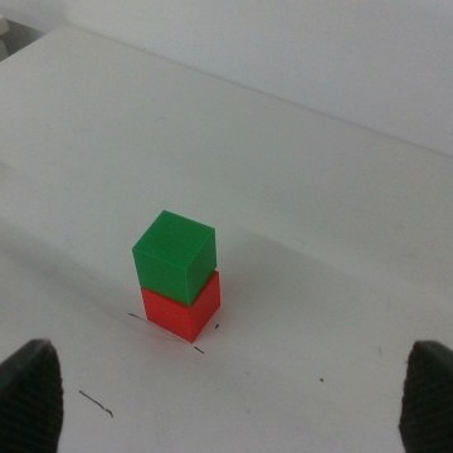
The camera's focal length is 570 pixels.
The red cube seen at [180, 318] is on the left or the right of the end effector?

Left.

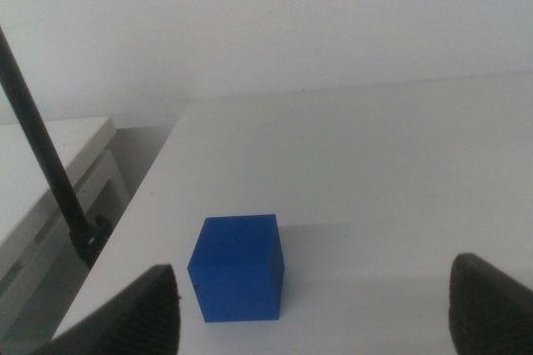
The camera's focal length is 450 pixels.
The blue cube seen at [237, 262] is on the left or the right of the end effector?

Left.

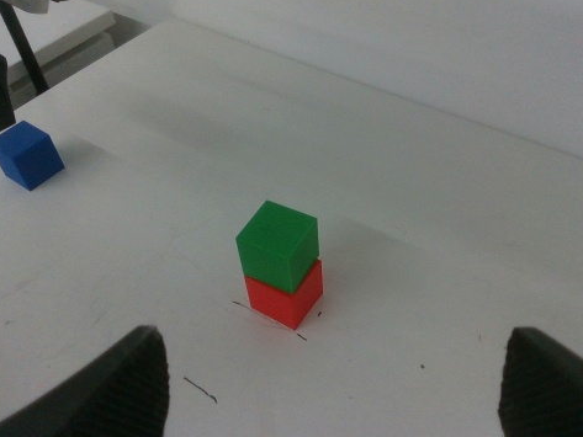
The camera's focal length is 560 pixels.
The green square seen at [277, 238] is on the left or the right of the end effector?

Left.

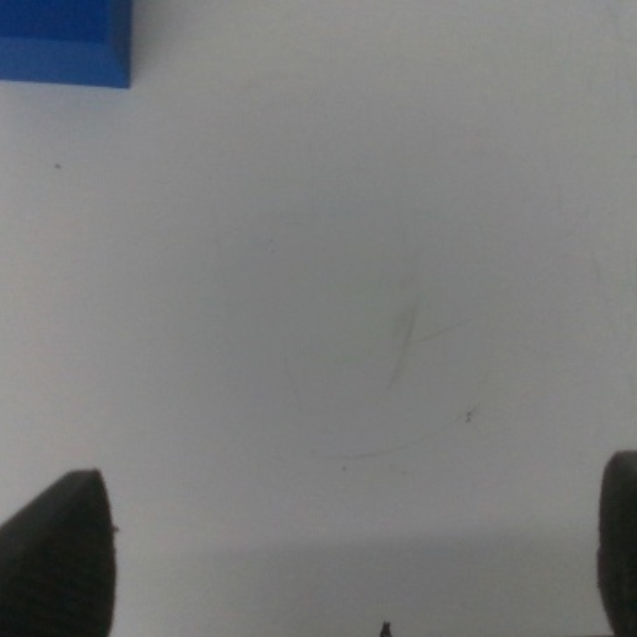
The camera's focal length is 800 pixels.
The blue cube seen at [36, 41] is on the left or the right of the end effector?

Left.

